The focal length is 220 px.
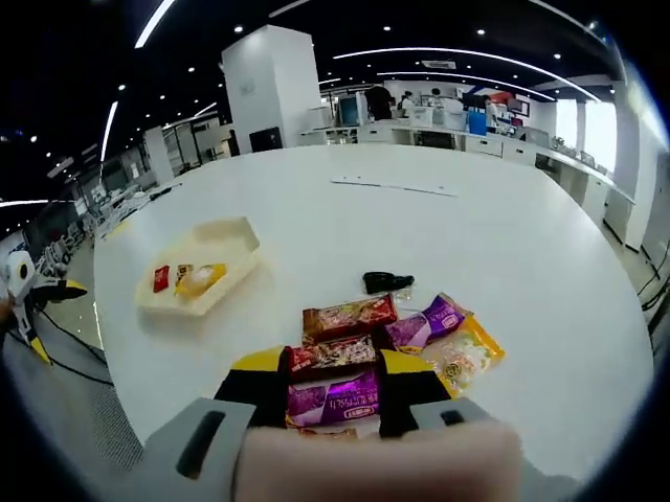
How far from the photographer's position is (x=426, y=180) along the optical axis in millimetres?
473

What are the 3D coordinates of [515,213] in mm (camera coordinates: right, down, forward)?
(348, -77, 310)

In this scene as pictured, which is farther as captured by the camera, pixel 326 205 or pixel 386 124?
pixel 386 124

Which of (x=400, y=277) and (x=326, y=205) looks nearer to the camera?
(x=400, y=277)

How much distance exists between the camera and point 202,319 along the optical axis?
20.8 cm

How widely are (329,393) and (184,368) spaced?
0.143m

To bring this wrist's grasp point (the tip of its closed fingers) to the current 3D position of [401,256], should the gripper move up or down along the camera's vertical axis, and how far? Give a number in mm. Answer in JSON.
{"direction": "up", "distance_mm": 52}

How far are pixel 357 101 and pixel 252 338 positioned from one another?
8.055ft

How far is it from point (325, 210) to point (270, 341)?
0.859ft

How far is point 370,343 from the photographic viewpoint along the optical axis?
0.517 ft

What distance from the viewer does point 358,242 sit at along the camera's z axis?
294 millimetres

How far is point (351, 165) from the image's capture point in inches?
25.14

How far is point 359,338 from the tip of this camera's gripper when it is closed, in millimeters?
38

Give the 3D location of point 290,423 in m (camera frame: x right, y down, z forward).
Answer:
(-0.028, 0.112, 0.114)

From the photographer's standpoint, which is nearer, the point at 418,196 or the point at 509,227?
the point at 509,227

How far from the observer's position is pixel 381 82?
5295 mm

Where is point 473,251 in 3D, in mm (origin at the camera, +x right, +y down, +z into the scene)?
(182, -3, 245)

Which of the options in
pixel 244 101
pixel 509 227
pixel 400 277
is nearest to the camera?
pixel 400 277

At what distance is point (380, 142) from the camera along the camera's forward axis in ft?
7.040

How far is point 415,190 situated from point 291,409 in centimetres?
43.2

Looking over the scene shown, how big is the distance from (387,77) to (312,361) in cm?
813.1

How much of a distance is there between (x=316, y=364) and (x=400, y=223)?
9.65 inches

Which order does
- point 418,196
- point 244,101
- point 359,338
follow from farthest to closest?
point 244,101 → point 418,196 → point 359,338

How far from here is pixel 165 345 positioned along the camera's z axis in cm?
17.7

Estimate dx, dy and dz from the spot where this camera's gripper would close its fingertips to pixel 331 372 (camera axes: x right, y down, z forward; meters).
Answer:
(-0.012, 0.032, 0.019)

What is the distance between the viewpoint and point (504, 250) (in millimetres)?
235

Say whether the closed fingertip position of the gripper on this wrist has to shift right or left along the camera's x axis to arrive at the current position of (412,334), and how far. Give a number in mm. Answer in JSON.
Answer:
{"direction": "right", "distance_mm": 50}
